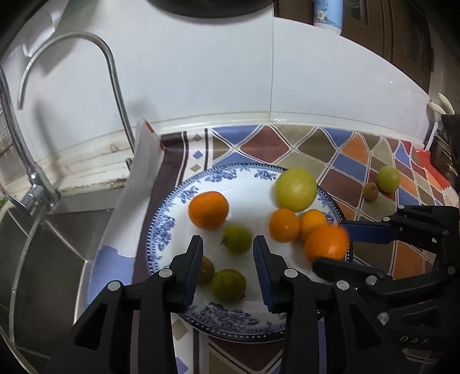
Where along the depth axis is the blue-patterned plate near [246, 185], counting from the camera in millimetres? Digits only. 233
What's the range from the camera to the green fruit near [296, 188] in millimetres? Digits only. 176
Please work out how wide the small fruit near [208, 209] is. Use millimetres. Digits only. 41
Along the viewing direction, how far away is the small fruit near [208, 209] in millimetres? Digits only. 170
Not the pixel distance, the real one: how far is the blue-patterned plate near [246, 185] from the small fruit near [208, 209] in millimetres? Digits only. 81
